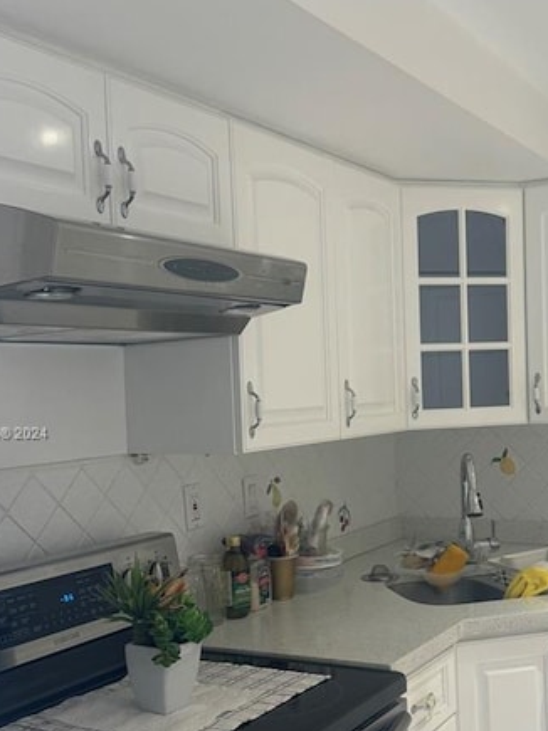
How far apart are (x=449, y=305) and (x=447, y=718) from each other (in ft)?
4.07

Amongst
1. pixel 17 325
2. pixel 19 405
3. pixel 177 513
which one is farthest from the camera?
pixel 177 513

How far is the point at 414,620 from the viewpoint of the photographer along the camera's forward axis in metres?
2.31

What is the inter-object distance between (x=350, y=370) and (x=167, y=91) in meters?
0.89

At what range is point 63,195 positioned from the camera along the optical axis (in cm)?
173

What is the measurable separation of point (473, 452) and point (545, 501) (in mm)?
311

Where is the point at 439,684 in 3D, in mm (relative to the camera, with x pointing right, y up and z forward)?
(395, -765, 2203)

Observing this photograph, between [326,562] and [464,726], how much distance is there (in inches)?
25.0

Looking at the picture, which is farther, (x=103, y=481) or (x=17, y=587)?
(x=103, y=481)

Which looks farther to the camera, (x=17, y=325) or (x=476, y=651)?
(x=476, y=651)

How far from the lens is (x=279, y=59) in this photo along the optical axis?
184 centimetres

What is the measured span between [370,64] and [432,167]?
891 millimetres

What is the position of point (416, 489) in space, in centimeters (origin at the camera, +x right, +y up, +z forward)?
(53, -46, 347)

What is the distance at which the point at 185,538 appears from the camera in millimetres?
2445

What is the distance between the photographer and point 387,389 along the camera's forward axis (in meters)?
2.72

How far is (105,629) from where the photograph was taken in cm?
203

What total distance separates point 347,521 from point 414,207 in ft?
3.44

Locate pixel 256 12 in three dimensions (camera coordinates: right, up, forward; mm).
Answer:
(-25, 578, 1623)

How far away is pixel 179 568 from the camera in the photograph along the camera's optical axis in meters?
2.29

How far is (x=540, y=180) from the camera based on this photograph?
9.59 ft

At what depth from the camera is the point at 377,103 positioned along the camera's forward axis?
2.12 meters

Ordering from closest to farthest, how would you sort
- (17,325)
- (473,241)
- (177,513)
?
(17,325) → (177,513) → (473,241)

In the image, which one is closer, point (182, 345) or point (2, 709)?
point (2, 709)
